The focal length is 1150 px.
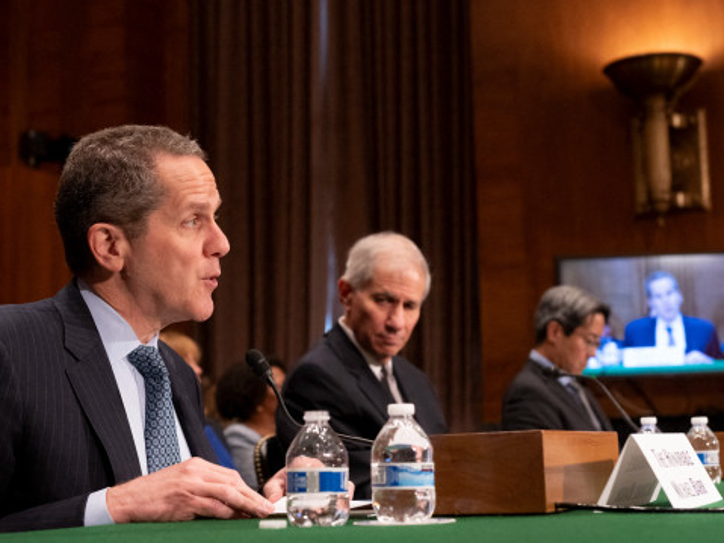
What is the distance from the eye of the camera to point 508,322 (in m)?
7.37

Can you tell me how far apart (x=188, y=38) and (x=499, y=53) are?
2.39 meters

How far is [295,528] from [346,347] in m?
2.00

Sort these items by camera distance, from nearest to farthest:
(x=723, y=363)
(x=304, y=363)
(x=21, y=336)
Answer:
(x=21, y=336)
(x=304, y=363)
(x=723, y=363)

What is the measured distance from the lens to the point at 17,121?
334 inches

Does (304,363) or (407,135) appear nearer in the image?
(304,363)

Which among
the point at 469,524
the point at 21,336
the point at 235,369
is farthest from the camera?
the point at 235,369

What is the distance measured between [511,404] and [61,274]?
4252 mm

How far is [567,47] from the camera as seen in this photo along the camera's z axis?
7.50 m

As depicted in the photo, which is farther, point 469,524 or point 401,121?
point 401,121

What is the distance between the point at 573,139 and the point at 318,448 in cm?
588

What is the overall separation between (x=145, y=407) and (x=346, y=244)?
18.8 feet

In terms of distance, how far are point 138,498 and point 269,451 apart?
1.66 meters

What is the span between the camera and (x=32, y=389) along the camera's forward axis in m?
1.86

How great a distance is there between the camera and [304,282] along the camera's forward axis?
7850mm

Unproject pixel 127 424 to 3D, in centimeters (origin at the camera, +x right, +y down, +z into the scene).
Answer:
(-40, 26, 198)

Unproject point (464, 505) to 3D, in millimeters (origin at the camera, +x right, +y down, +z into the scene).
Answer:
(152, 347, 1703)

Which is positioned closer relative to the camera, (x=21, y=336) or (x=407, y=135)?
(x=21, y=336)

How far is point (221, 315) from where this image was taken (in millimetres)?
8012

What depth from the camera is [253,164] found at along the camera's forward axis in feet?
26.3

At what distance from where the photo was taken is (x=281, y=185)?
7955mm

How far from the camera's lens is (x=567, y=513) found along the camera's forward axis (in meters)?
1.66

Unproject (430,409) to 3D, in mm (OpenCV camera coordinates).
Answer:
(220, 446, 3723)
